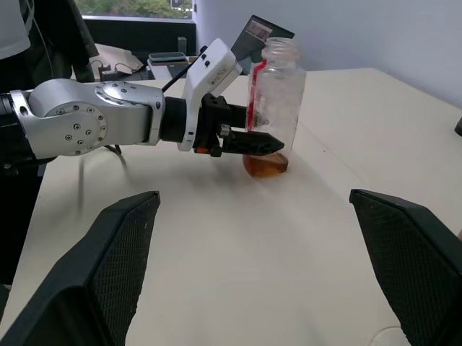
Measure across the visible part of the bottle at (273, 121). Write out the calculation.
Actual size ≈ 16.3 cm
Opposite edges: (269, 176), (281, 38)
Size in the image = sqrt((281 - 269)^2 + (176 - 38)^2) = 139 px
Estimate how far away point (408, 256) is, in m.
0.072
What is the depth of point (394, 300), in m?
0.077
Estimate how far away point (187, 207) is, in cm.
31.1
